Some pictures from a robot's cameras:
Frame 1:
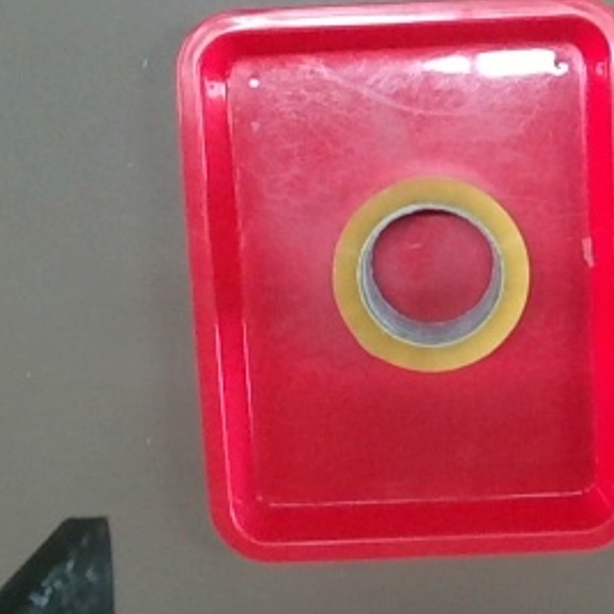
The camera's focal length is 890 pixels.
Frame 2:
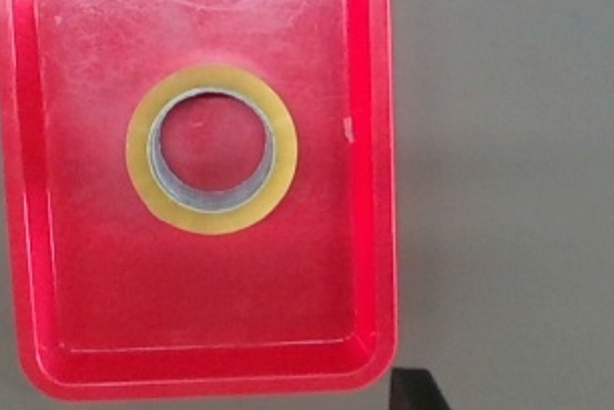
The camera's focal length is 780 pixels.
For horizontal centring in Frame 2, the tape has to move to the right.
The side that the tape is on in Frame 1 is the right.
